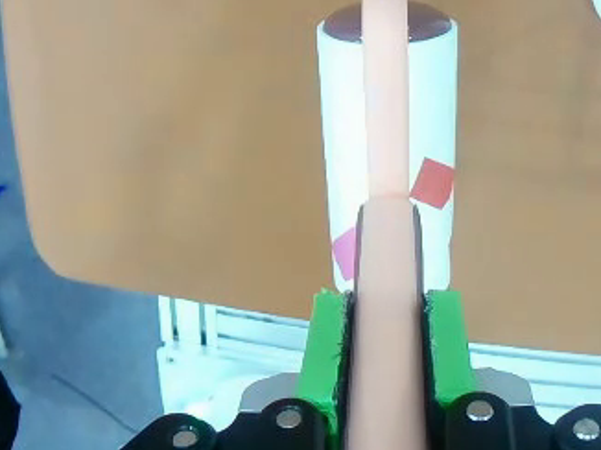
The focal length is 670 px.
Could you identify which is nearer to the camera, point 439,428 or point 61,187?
point 439,428

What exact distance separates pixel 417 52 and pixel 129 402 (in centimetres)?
178.8

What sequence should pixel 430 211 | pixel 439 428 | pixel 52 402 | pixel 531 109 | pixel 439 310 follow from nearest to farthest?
1. pixel 439 428
2. pixel 439 310
3. pixel 430 211
4. pixel 531 109
5. pixel 52 402

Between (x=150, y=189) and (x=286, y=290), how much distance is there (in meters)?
0.122

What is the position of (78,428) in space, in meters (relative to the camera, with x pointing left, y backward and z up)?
(0.687, -1.924, -0.630)

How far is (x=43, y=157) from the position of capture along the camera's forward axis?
47.6 centimetres

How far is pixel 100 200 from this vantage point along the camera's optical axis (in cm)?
48.4

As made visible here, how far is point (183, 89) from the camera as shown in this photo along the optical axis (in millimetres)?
424

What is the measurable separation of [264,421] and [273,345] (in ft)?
1.745

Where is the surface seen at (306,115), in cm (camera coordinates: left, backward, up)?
(-0.4, -41.4, 6.8)

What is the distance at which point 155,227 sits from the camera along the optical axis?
484 mm

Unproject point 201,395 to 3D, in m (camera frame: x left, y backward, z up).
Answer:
(0.100, -0.650, -0.170)

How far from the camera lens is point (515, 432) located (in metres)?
0.105

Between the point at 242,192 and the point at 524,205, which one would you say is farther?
the point at 242,192

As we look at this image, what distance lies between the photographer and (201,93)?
0.423 metres

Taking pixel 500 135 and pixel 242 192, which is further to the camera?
pixel 242 192

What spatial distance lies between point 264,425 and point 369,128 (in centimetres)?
9.2

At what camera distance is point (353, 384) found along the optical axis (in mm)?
127

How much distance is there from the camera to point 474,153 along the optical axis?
15.84 inches

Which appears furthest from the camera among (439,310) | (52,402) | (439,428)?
(52,402)

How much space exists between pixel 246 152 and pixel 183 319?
0.841 feet

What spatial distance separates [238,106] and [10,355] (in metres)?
1.693

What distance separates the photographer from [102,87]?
17.22 inches
